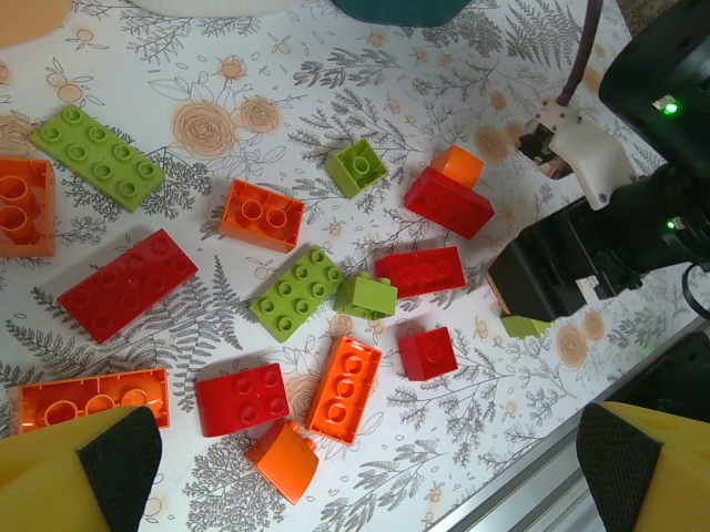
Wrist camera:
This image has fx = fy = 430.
Which side should I shove the light green lego at 72,137 from, left or right, so it slides out of the frame across the more distant side edge?
Left.
With zero at the image's left edge, would a horizontal ruler reading at the small green brick at 290,302 exceed one at the light green lego at 72,137?
Yes.
